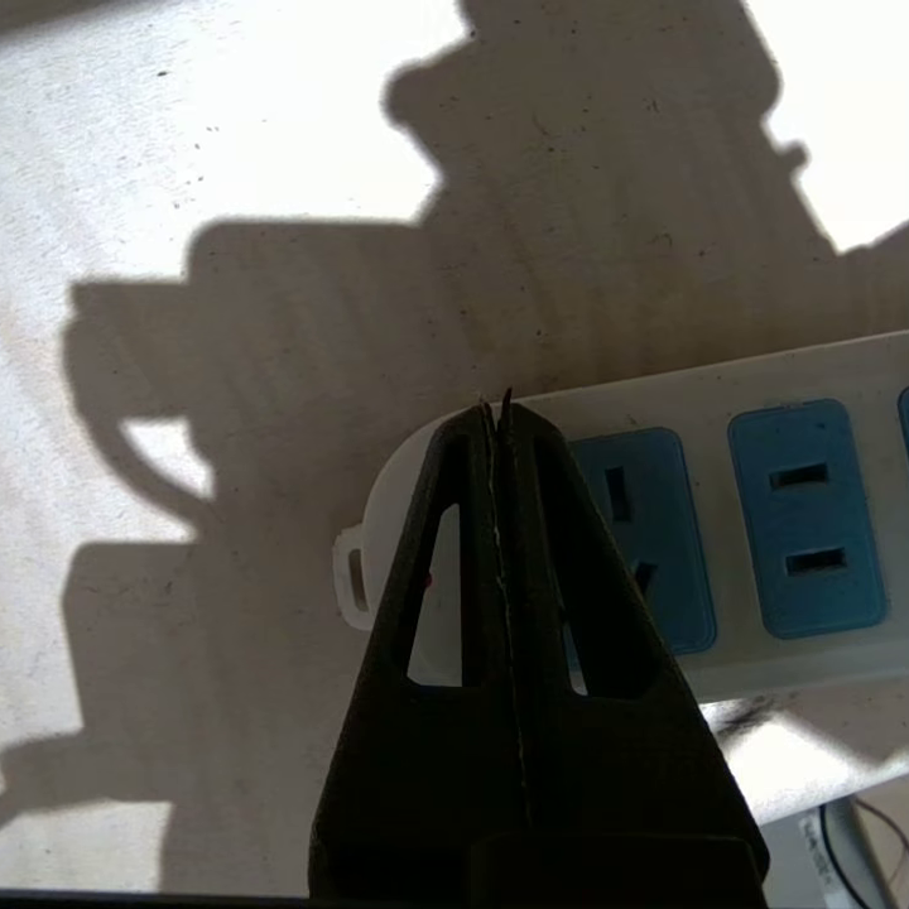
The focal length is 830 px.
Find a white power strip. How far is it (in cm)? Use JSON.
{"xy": [860, 370], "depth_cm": 13.3}
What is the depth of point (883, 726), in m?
0.173
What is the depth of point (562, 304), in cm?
15.6
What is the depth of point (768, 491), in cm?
13.2
